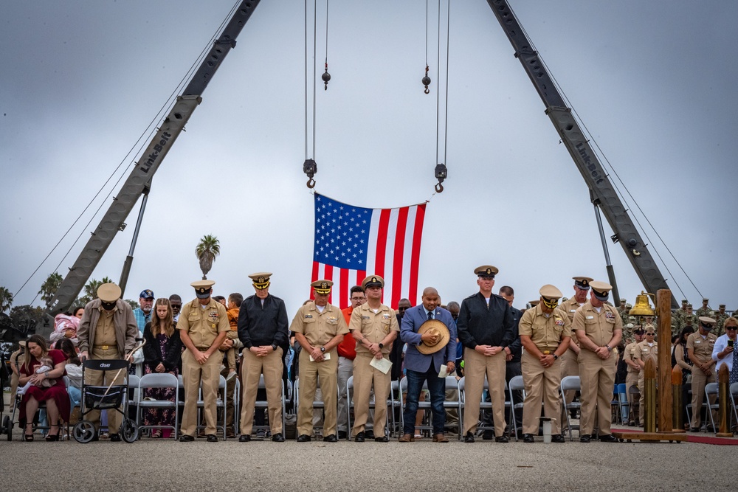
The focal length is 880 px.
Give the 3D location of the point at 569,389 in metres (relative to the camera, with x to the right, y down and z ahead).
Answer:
(2.77, 1.99, 12.16)

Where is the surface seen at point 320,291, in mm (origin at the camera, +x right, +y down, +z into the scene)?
(-624, 591, 11367)

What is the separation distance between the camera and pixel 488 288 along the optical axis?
11.3 m

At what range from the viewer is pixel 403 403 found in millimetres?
12164

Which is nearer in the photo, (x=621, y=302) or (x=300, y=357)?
(x=300, y=357)

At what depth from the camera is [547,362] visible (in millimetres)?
11203

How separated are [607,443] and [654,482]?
4164 mm

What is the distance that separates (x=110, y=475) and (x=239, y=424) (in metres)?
5.25

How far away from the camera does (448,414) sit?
13695 mm

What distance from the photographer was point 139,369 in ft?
40.7

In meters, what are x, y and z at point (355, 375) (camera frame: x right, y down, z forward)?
(-0.18, 1.67, 11.28)

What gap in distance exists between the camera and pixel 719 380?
491 inches

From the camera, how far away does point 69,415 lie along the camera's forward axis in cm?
1129

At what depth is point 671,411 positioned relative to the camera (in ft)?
35.4

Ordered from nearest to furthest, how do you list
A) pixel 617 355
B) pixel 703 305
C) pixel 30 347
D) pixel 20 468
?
pixel 20 468 → pixel 30 347 → pixel 617 355 → pixel 703 305

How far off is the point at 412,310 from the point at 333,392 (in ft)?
4.77

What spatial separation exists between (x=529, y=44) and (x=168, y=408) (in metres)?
14.7

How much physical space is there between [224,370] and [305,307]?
166 cm

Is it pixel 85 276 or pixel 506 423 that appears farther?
pixel 85 276

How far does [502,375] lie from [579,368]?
1.08 metres

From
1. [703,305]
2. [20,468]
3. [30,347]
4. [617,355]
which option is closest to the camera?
[20,468]

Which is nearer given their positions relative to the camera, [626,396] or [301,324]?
[301,324]

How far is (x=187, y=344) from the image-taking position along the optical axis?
11125 mm
